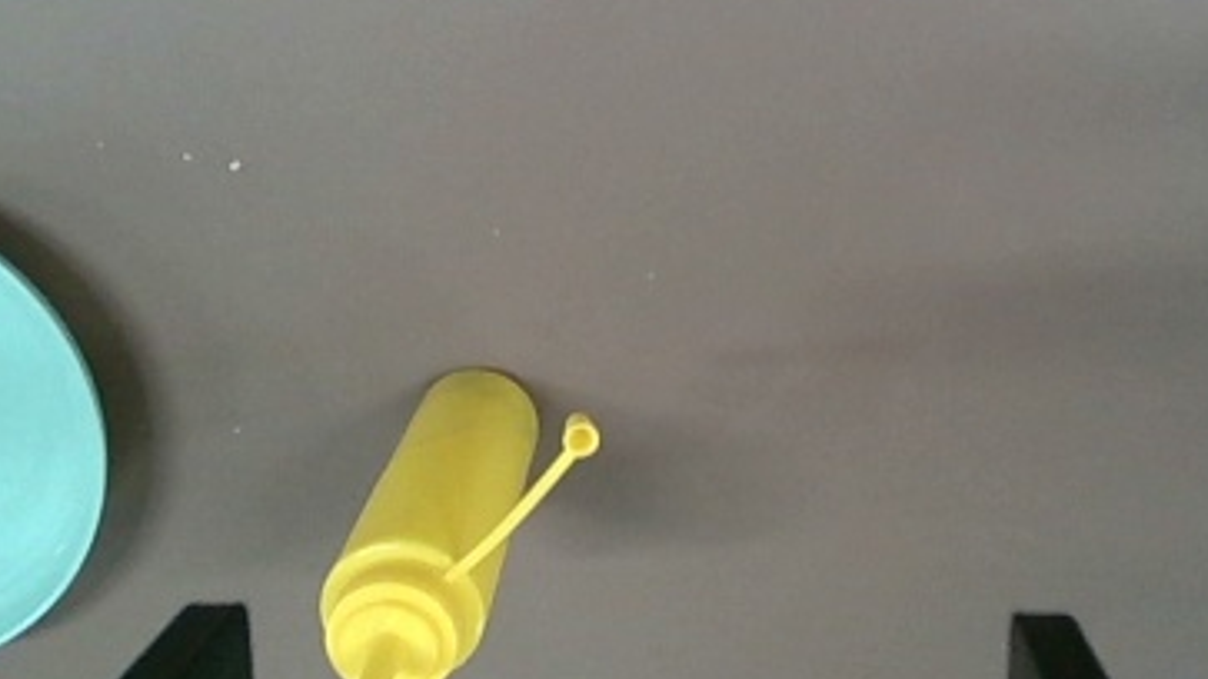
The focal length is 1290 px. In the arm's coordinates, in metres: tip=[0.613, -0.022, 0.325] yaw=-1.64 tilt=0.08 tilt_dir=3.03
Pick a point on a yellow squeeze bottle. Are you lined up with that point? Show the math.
Yellow squeeze bottle: pixel (410, 580)
Spot straight below the gripper: (692, 158)
Error right in the image ≈ -0.079 m
Error up in the image ≈ -0.096 m
Image right, in the arm's axes = (cos(yaw), sin(yaw)) = (cos(-1.64), sin(-1.64)) = (-0.069, -0.998)
Image up, in the arm's axes = (-sin(yaw), cos(yaw)) = (0.998, -0.069)
Move = error right × image right + error up × image up = -0.079 × (-0.069, -0.998) + (-0.096) × (0.998, -0.069) = (-0.090, 0.085) m
New position = tip + move = (0.613, -0.022) + (-0.090, 0.085) = (0.523, 0.063) m
Distance to move = √((-0.090)² + 0.085²) = 0.124 m
Lined up (within 0.02 m)? 0.124 ≥ 0.02, so no
